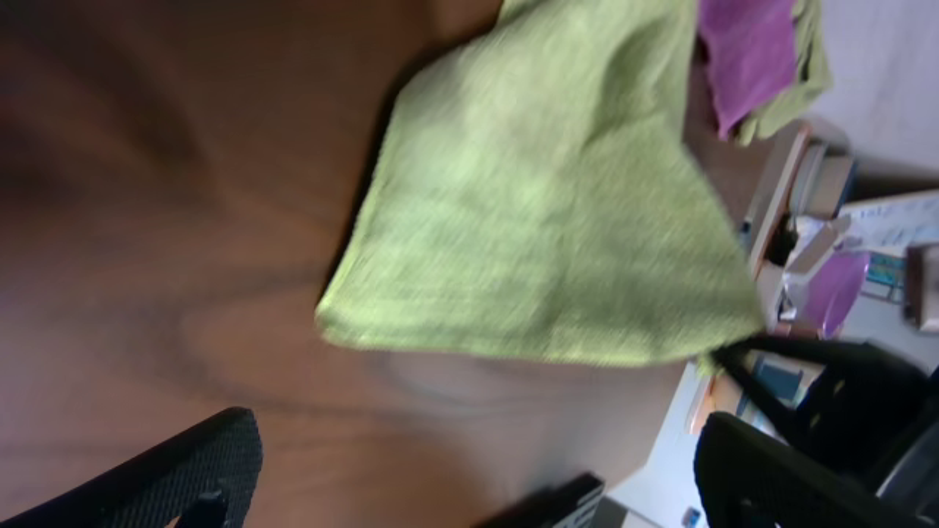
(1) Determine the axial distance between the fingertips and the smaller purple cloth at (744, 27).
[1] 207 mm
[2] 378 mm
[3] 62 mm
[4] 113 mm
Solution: 2
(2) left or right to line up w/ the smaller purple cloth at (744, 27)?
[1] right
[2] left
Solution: 1
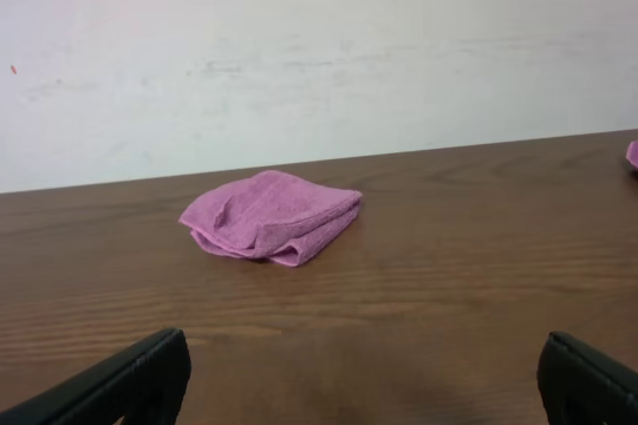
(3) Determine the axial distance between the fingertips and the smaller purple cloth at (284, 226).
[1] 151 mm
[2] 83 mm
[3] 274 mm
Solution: 3
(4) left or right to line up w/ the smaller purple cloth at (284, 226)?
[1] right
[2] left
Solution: 2
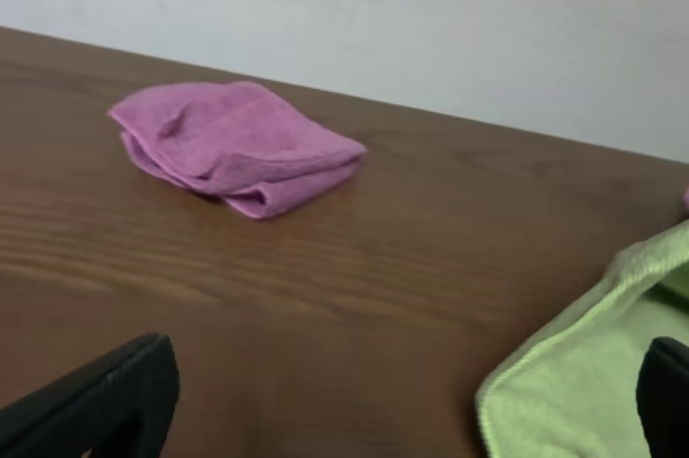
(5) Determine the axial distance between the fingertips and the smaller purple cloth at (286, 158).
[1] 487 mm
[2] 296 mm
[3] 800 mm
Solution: 2
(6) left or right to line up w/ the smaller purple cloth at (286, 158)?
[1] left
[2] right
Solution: 1
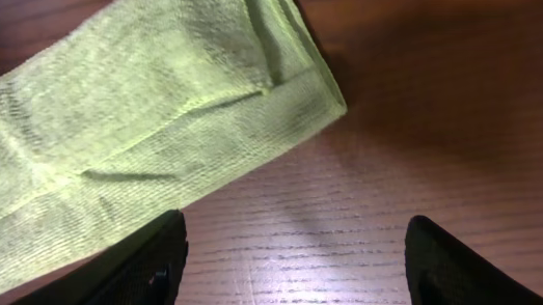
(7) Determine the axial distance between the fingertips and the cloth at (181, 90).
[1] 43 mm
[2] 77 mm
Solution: 2
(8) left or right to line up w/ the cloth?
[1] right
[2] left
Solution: 2
